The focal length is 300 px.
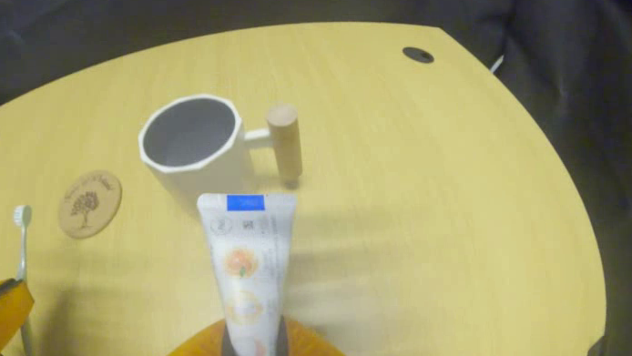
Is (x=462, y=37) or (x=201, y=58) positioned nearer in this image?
(x=201, y=58)

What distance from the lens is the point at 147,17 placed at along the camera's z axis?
399 mm

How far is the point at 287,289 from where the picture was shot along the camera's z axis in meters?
0.222

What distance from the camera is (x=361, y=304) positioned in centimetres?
21.7

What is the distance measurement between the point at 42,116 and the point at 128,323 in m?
0.458

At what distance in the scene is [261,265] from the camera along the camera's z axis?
11.1 centimetres

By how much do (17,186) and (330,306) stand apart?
464 mm

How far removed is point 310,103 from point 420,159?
14.7 cm

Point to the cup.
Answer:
(195, 143)

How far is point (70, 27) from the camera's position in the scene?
348mm

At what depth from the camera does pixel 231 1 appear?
0.421 metres

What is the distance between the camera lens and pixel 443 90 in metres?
0.375

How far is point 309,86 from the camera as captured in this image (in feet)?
1.185

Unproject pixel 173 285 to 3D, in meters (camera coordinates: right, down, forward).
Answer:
(-0.123, 0.107, 0.217)

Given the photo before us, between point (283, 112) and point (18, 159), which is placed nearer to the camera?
point (283, 112)

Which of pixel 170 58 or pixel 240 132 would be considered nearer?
pixel 240 132

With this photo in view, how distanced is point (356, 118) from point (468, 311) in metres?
0.258

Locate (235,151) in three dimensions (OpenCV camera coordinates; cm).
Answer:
(-5.4, -2.1, 19.2)

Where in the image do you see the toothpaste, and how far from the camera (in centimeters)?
[247, 270], 11.0 centimeters
